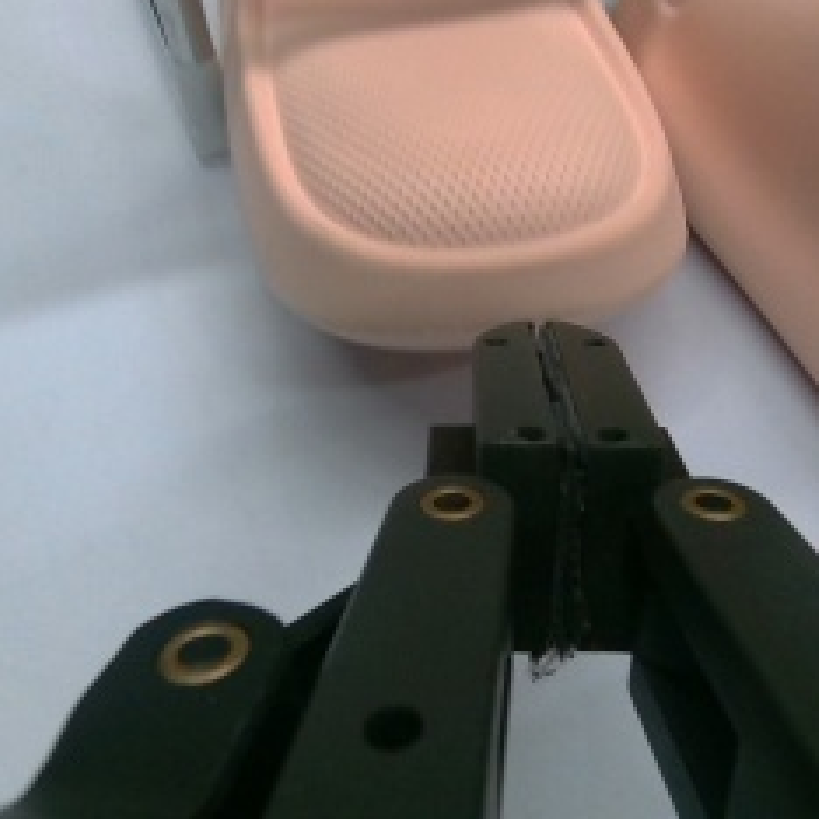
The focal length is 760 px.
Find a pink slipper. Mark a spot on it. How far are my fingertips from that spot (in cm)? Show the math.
Where the fingertips would meet: at (558, 413), depth ≈ 11.2 cm
Pink slipper: at (449, 152), depth ≈ 14.6 cm
Ahead = object depth − fingertip depth = 14.6 − 11.2 = 3.4 cm
Right of the fingertips ≈ -1.8 cm
Down from the fingertips ≈ -5.0 cm
Total distance = √(ahead² + right² + down²) = √(3.4² + (-1.8)² + (-5.0)²) = 6.3 cm
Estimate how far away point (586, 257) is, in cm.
13.6
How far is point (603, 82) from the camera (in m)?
0.165
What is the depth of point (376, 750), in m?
0.049
